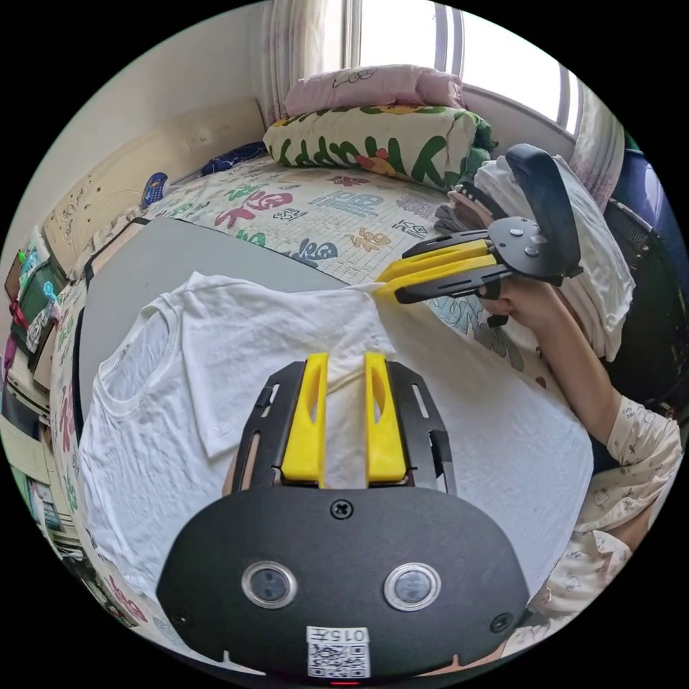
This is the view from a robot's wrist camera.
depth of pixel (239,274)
24.8 cm.
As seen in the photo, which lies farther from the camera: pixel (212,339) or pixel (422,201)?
Pixel (422,201).
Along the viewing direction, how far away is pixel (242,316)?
19.7 cm.
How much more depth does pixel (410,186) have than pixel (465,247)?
33.4 cm.
